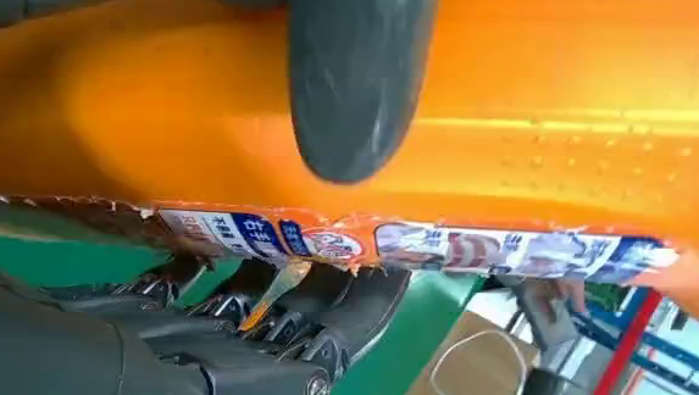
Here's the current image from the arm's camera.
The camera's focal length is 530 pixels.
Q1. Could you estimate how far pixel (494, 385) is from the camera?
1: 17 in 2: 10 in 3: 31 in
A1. 3

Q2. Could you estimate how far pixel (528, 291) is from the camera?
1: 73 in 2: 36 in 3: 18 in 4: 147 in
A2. 2

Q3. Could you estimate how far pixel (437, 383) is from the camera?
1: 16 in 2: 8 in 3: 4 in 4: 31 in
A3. 4

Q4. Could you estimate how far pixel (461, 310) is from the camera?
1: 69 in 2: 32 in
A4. 2

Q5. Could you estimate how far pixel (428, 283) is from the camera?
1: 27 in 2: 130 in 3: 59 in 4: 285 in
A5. 1

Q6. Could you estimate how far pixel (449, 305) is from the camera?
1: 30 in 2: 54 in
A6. 1

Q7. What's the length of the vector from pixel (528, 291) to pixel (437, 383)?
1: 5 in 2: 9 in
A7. 2

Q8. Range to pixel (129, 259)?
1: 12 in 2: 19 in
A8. 1

